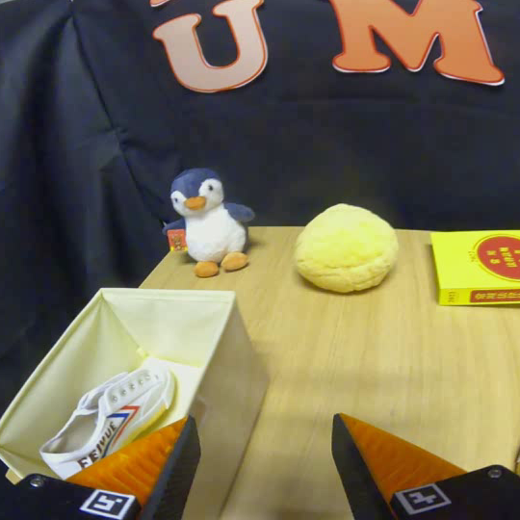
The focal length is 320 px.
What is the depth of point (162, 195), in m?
0.90
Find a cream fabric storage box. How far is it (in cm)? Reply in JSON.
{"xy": [222, 368], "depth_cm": 26.4}
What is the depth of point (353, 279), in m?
0.45
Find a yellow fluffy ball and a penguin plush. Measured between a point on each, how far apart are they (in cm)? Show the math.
Yellow fluffy ball: at (347, 247), depth ≈ 43.8 cm
Penguin plush: at (210, 221), depth ≈ 55.9 cm
Difference across the image ≈ 22.9 cm
Depth difference = 55.9 - 43.8 = 12.1 cm
Total distance = sqrt(difference across the image^2 + depth difference^2) = sqrt(22.9^2 + 12.1^2) = 25.9 cm
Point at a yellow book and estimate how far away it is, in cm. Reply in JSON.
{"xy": [507, 267], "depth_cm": 38.4}
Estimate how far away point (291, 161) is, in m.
0.68
